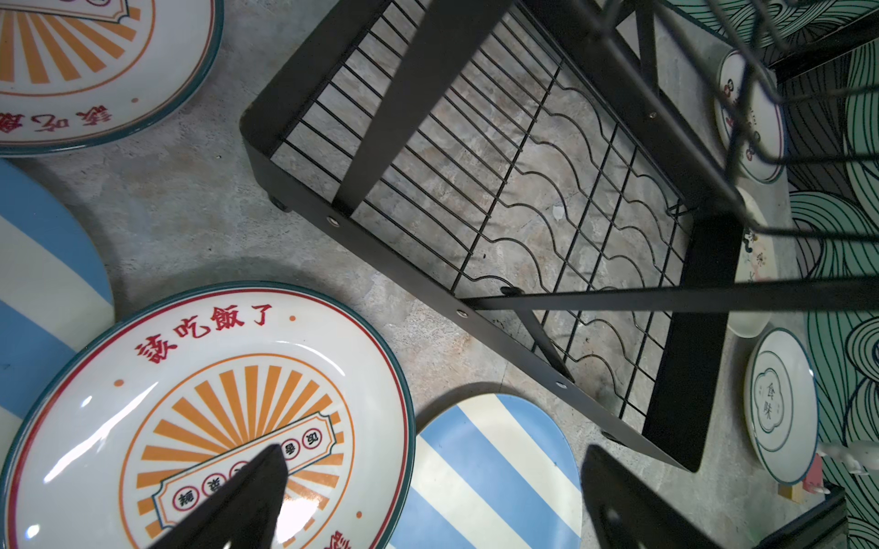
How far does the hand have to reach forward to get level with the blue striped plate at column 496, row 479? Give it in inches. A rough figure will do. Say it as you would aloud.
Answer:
four inches
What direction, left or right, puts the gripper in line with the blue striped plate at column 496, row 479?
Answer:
right
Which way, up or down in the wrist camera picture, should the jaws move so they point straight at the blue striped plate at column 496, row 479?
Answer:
down
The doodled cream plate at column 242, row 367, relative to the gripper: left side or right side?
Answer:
left
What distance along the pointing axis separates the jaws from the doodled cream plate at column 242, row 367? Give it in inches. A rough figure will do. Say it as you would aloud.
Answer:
four inches
